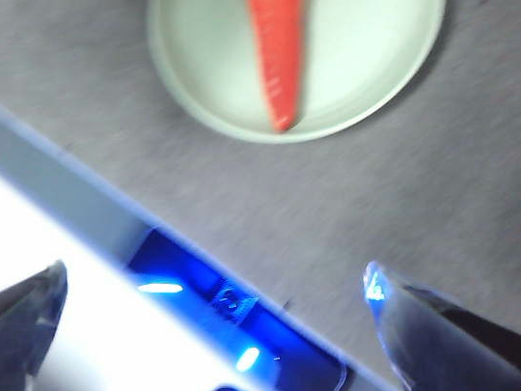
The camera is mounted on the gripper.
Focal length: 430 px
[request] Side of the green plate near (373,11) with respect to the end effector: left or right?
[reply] right
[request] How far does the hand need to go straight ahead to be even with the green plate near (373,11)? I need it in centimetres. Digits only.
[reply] 21.5
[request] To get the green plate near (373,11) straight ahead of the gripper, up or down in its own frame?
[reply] up
